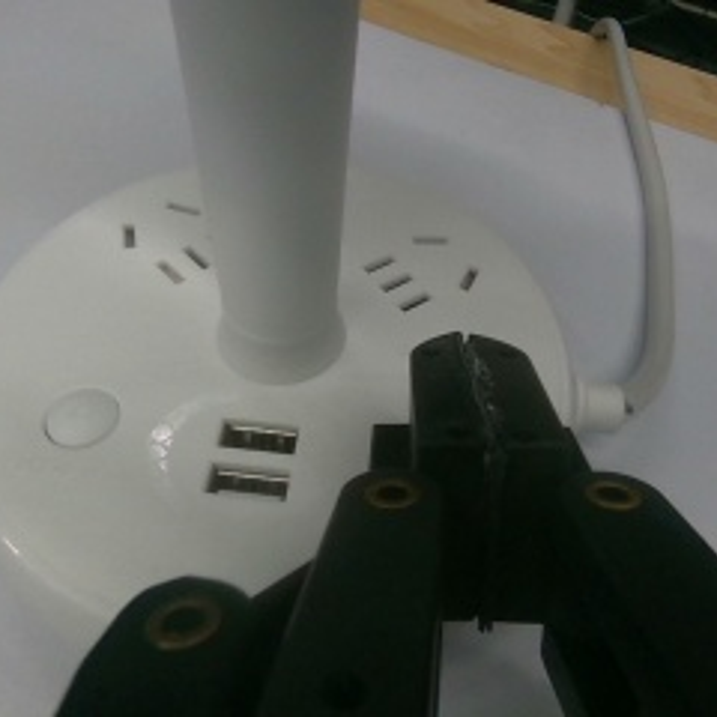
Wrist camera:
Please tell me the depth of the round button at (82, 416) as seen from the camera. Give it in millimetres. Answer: Close to 112 millimetres.
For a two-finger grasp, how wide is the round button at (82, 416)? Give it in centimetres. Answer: Roughly 1.3 centimetres.
